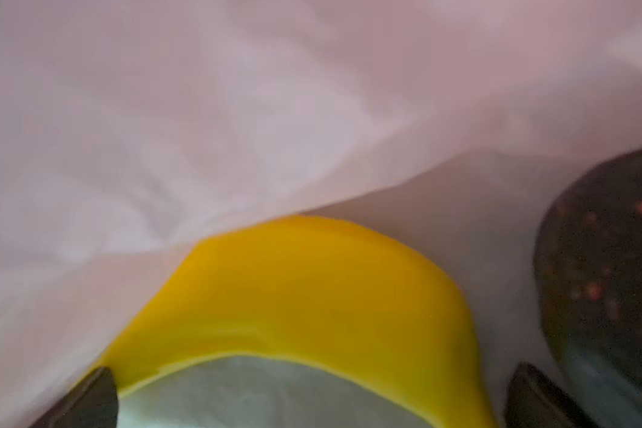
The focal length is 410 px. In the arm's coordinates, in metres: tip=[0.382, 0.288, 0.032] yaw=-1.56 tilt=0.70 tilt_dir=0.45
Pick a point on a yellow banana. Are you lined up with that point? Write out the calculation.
Yellow banana: at (301, 285)
Where the gripper would land if it went straight down: (322, 370)
Offset right in the image: about 0.000 m
Offset up in the image: about 0.023 m
Image right, in the arm's axes = (cos(yaw), sin(yaw)) = (cos(-1.56), sin(-1.56)) = (0.011, -1.000)
Image up, in the arm's axes = (-sin(yaw), cos(yaw)) = (1.000, 0.011)
Move = offset right * image right + offset up * image up = 0.000 * (0.011, -1.000) + 0.023 * (1.000, 0.011) = (0.023, 0.000) m
Goal = tip + move = (0.382, 0.288) + (0.023, 0.000) = (0.405, 0.288) m
Length of the move = sqrt(0.023^2 + 0.000^2) = 0.023 m
Lined up (within 0.02 m)? 0.023 >= 0.02, so no
